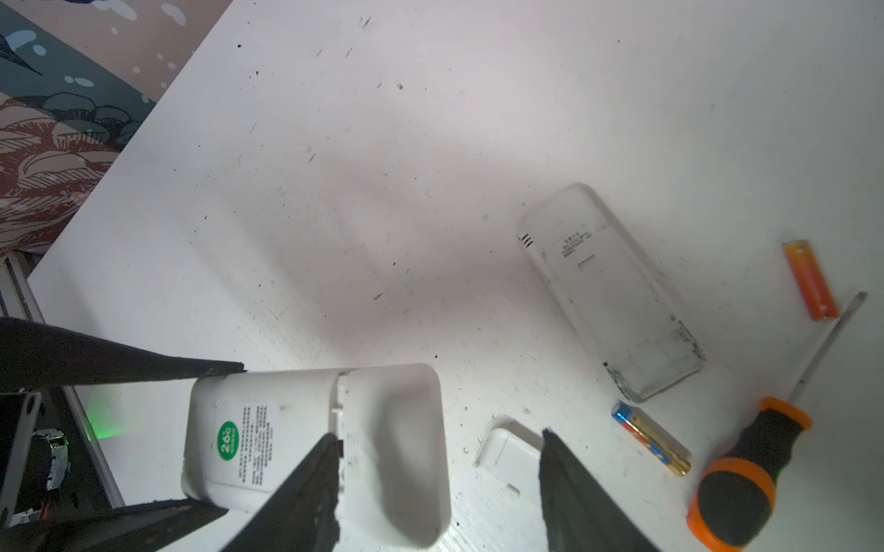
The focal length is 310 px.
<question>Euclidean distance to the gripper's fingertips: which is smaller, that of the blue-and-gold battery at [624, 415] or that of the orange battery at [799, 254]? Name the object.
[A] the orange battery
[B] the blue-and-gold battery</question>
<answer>[B] the blue-and-gold battery</answer>
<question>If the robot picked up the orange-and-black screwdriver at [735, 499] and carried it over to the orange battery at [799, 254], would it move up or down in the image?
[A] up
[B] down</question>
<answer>[A] up</answer>
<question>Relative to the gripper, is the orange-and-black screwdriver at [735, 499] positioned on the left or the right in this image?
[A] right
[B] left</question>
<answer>[A] right</answer>
